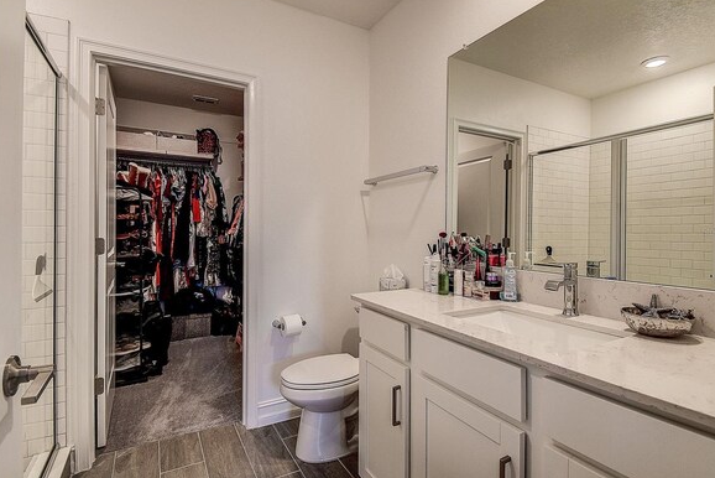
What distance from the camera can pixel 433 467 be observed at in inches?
48.2

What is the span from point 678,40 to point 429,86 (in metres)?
1.09

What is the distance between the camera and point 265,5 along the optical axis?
216 cm

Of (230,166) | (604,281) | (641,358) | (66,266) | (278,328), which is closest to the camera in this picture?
(641,358)

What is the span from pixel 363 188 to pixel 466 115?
930 mm

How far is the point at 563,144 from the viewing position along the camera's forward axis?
144 centimetres

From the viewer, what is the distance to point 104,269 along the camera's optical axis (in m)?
1.86

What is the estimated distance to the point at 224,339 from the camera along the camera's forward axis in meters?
3.65

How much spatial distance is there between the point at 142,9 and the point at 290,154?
1.08m

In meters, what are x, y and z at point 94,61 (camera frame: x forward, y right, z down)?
(1.76, -1.36, -0.92)

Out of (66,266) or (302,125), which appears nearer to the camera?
(66,266)

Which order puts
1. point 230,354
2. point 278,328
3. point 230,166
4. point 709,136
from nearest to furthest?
1. point 709,136
2. point 278,328
3. point 230,354
4. point 230,166

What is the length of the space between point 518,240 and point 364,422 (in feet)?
3.56

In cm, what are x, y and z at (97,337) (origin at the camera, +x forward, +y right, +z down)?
(182, -137, 51)

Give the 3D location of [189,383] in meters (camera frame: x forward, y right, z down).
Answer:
(2.66, -1.28, 1.09)

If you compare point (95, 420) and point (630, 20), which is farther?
point (95, 420)

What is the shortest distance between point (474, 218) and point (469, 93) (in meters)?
0.64

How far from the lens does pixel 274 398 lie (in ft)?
7.21

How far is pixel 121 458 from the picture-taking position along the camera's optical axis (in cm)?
181

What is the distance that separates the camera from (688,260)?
1.10m

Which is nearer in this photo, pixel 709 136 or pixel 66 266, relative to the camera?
pixel 709 136

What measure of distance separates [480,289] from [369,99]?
162 centimetres

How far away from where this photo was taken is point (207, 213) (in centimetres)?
368
